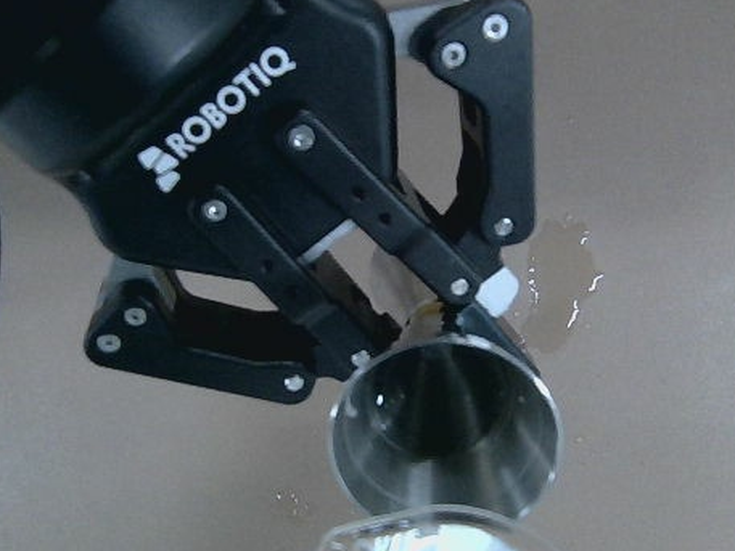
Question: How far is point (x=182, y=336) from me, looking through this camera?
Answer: about 19.7 centimeters

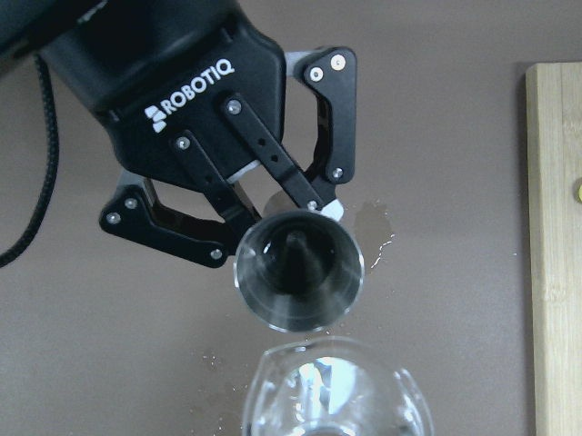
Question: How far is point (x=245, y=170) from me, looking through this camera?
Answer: about 19.2 centimeters

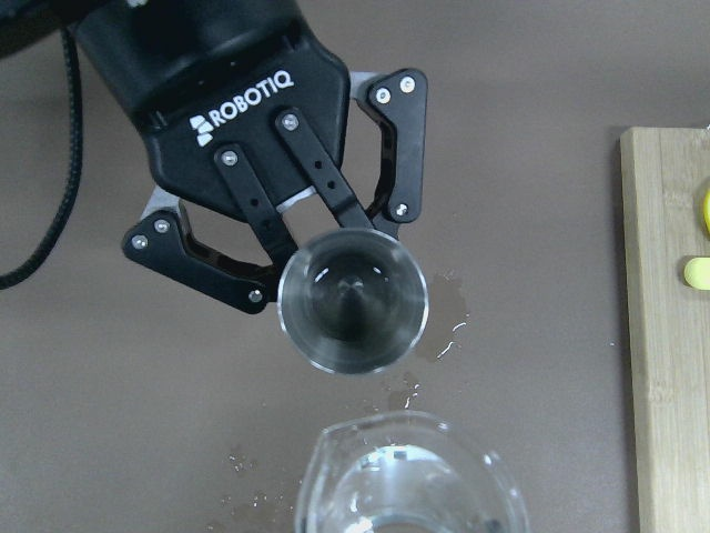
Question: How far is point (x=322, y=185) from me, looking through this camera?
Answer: about 19.7 centimeters

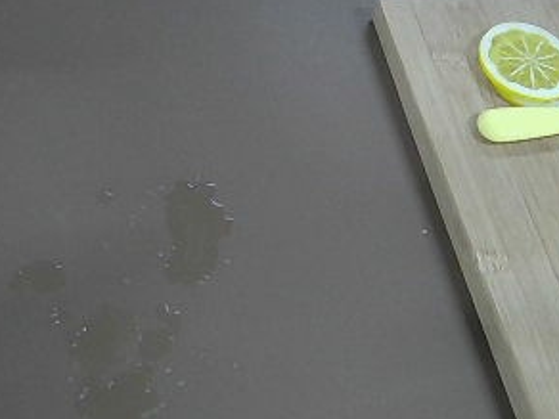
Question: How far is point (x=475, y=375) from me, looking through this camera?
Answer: about 43.1 centimeters

